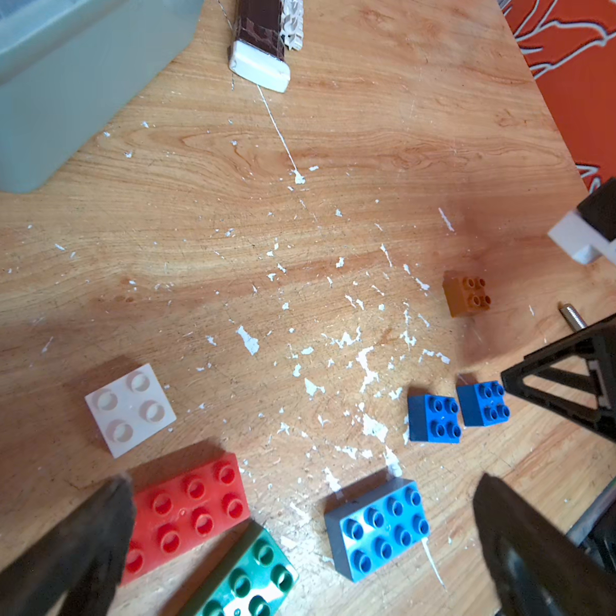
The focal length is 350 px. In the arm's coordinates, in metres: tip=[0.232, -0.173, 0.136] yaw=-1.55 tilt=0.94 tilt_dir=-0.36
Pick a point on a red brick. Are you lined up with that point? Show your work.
Red brick: at (187, 515)
Going straight down, the gripper lands at: (211, 470)
Offset right in the image ≈ -0.009 m
Offset up in the image ≈ -0.019 m
Image right, in the arm's axes = (cos(yaw), sin(yaw)) = (cos(-1.55), sin(-1.55)) = (0.021, -1.000)
Image up, in the arm's axes = (-sin(yaw), cos(yaw)) = (1.000, 0.021)
Move = offset right × image right + offset up × image up = -0.009 × (0.021, -1.000) + (-0.019) × (1.000, 0.021) = (-0.019, 0.009) m
Target = tip + move = (0.232, -0.173) + (-0.019, 0.009) = (0.213, -0.164) m
Length of the move = √((-0.019)² + 0.009²) = 0.021 m
Lined up (within 0.02 m)? 0.021 ≥ 0.02, so no
